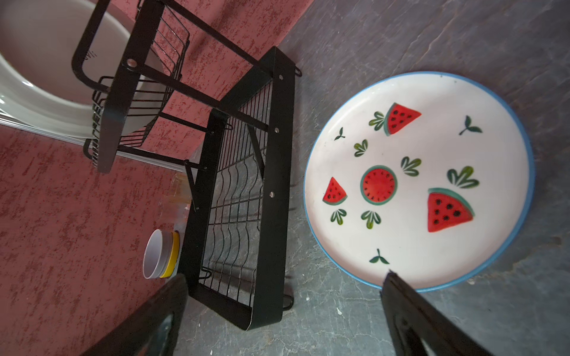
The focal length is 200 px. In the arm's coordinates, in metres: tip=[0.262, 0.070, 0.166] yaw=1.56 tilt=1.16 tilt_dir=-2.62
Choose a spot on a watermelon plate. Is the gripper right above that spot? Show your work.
Watermelon plate: at (416, 184)
Spot straight below the gripper: (405, 281)
Gap right in the image ≈ 0.033 m
Gap up in the image ≈ 0.077 m
Image right, in the arm's axes = (cos(yaw), sin(yaw)) = (cos(1.56), sin(1.56)) = (0.011, 1.000)
Image up, in the arm's axes = (-sin(yaw), cos(yaw)) = (-1.000, 0.011)
Move = gap right × image right + gap up × image up = 0.033 × (0.011, 1.000) + 0.077 × (-1.000, 0.011) = (-0.077, 0.034) m
Goal = tip + move = (0.262, 0.070) + (-0.077, 0.034) = (0.185, 0.104) m
Length of the move = √((-0.077)² + 0.034²) = 0.084 m
Lined up (within 0.02 m)? 0.084 ≥ 0.02, so no
